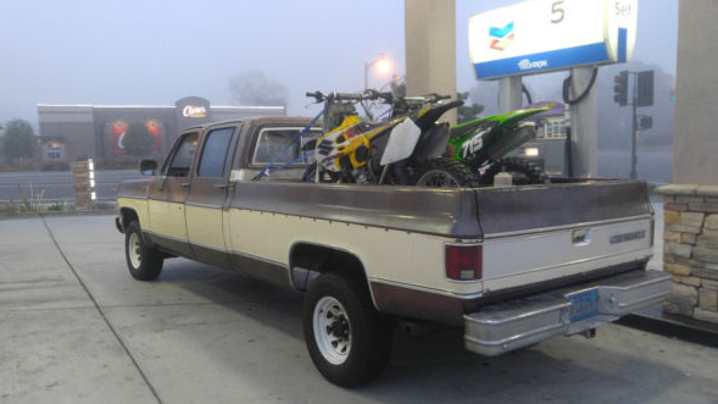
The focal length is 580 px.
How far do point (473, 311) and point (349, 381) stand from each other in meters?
1.13

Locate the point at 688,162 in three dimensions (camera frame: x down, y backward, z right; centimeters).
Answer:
(-34, -510, 289)

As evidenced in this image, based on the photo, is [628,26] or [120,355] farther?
[628,26]

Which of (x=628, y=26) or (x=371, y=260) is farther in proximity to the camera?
(x=628, y=26)

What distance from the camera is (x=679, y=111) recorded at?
513 cm

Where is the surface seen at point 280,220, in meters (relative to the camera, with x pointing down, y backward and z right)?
(0.14, -4.49, -0.61)

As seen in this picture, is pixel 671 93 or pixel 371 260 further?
pixel 671 93

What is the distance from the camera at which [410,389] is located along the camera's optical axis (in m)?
3.94

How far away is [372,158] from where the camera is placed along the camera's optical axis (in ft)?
15.6

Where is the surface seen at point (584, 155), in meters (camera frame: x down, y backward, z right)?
(-0.69, -8.61, 3.35)

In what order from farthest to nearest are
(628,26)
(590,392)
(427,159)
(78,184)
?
1. (78,184)
2. (628,26)
3. (427,159)
4. (590,392)

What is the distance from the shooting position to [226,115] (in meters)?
68.9

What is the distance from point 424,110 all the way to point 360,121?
684 millimetres

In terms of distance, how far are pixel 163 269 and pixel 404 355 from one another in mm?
4751

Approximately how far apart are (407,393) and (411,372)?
0.38m

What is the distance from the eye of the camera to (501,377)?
417cm

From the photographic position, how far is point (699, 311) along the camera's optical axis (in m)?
4.97

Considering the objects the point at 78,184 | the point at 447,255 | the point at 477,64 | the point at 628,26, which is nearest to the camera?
the point at 447,255

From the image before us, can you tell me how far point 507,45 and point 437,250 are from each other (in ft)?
20.5

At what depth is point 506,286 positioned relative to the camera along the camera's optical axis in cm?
327

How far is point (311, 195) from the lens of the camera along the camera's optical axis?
4199mm

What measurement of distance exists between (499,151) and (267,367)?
8.54 feet

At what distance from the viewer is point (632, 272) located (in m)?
4.10
